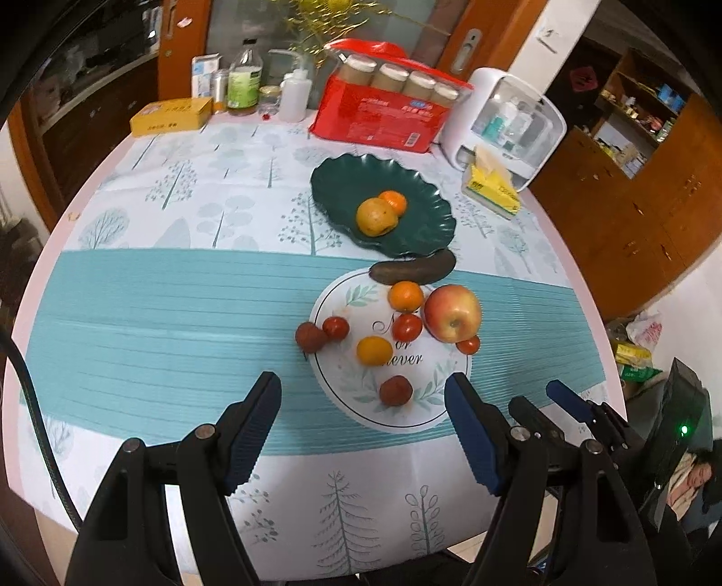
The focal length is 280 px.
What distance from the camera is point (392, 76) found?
382mm

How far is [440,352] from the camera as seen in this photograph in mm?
322

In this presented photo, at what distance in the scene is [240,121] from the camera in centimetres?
47.6

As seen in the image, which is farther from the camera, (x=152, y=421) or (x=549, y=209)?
(x=549, y=209)

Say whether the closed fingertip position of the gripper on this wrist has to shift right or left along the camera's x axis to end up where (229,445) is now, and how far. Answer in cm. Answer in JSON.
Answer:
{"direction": "left", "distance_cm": 3.9}

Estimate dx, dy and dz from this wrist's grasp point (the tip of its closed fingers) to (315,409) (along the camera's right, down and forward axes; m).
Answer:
(-0.041, 0.064, 0.119)

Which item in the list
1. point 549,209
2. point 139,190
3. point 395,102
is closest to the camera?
point 139,190

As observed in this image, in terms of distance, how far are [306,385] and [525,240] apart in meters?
0.555

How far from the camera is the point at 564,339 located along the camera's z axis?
413 millimetres

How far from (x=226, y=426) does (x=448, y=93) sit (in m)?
0.647

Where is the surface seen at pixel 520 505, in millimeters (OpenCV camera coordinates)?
(38, 48, 45)

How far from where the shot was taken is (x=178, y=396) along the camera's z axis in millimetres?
213

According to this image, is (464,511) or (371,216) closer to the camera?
(464,511)

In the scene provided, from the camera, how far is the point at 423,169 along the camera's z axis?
0.546 m

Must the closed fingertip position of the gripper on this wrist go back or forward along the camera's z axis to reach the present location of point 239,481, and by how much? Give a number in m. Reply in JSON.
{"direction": "back", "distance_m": 0.065}

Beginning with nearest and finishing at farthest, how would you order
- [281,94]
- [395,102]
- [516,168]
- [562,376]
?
1. [562,376]
2. [395,102]
3. [281,94]
4. [516,168]

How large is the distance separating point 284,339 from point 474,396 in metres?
0.219

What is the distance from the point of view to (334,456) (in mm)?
231

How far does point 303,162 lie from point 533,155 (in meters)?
0.565

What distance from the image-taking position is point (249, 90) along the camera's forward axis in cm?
43.8

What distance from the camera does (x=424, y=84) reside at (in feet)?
1.332

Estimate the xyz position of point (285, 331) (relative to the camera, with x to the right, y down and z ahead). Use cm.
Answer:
(-7.7, 2.7, 28.0)

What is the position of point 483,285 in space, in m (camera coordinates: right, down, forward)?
(0.197, -0.032, 0.408)

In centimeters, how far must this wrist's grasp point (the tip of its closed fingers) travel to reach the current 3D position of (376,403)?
15.4

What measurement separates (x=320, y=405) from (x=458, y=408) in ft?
0.599

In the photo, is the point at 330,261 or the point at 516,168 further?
the point at 516,168

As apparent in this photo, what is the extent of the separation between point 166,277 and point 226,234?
96 millimetres
